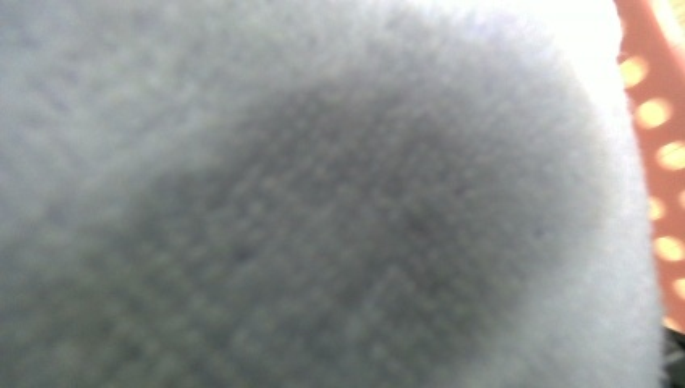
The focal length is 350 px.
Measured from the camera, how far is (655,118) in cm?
11.5

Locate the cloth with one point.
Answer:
(323, 201)
